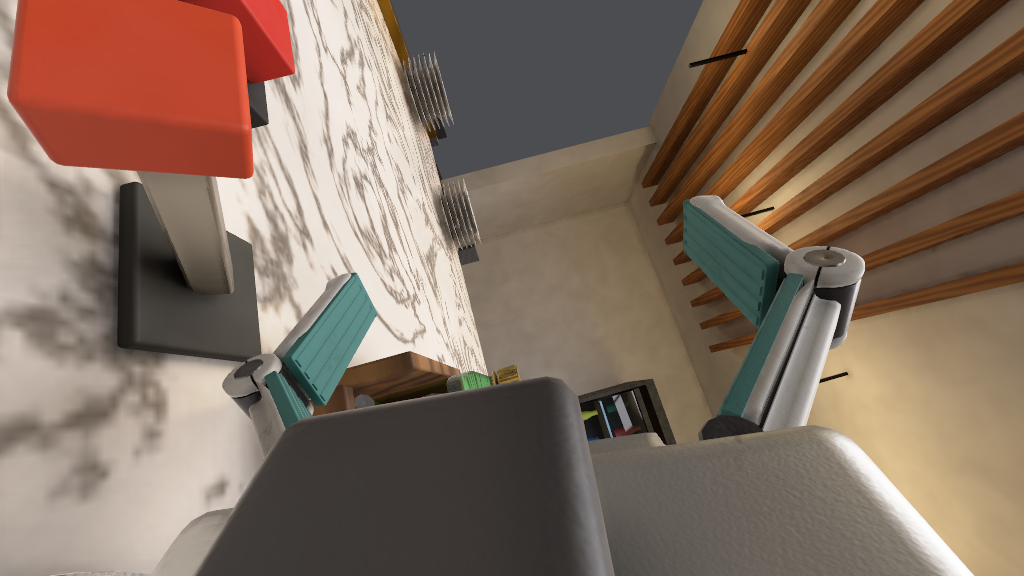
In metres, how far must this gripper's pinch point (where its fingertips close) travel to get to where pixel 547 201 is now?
5.512

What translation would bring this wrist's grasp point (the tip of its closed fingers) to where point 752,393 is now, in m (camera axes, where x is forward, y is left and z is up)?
(-0.098, -0.044, -0.033)

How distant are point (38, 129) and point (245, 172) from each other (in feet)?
0.109

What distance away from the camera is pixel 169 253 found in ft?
0.536

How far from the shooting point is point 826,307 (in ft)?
0.318

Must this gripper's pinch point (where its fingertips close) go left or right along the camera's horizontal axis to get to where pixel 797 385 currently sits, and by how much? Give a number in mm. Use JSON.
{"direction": "right", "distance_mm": 57}

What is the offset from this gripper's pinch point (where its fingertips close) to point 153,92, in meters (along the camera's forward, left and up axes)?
(-0.094, 0.076, 0.028)

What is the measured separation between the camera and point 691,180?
12.869ft

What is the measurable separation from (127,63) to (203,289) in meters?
0.119

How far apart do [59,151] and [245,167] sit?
0.103ft

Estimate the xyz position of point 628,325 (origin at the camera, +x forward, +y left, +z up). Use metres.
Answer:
(5.689, -1.734, -0.558)

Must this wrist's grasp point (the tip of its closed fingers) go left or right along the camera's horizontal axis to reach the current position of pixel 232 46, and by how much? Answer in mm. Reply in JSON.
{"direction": "left", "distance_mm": 69}

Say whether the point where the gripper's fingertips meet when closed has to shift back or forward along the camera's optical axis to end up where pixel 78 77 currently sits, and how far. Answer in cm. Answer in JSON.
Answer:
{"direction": "back", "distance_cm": 9.9}

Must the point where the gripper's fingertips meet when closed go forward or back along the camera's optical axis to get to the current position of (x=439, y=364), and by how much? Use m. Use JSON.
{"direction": "forward", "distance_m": 0.101}

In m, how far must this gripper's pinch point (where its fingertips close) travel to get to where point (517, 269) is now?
5.824

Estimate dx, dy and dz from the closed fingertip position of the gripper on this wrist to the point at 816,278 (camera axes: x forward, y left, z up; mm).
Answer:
(-75, -76, -10)

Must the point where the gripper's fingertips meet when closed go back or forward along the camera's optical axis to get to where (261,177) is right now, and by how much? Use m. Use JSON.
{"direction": "forward", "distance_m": 0.096}

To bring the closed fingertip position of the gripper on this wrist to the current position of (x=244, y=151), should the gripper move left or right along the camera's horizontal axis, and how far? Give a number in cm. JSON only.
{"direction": "left", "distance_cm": 6.6}

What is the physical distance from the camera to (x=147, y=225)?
0.513 feet

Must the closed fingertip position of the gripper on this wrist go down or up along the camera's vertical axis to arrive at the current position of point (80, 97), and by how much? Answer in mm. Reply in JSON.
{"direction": "up", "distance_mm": 24}
